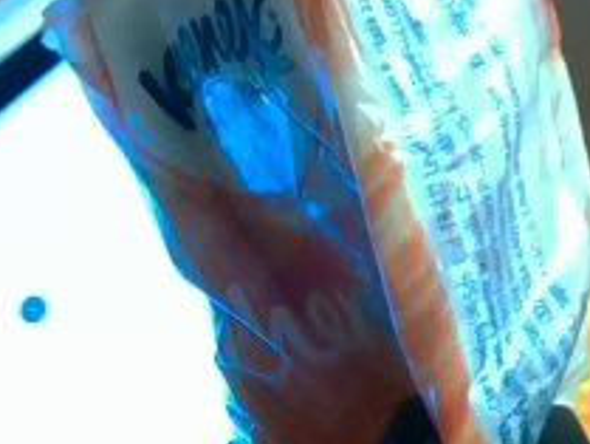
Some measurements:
(1) Is the surface at (258, 52) nearer than 10 centimetres to the camera or not?
A) No
B) Yes
Solution: B)
(2) camera to the surface at (295, 329) distance pls
A) 5.3 centimetres
B) 9.4 centimetres
Solution: B)
(3) Find out if the surface at (416, 97) is farther than 4.9 centimetres from the camera
A) No
B) Yes
Solution: B)
